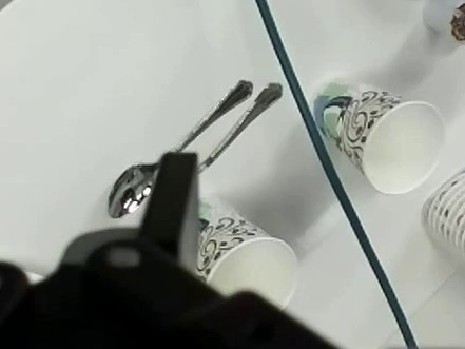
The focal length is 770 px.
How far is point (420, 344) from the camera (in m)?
0.90
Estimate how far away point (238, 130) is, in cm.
71.0
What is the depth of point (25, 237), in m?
0.65
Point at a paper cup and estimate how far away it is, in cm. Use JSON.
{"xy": [387, 131], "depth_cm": 64.5}
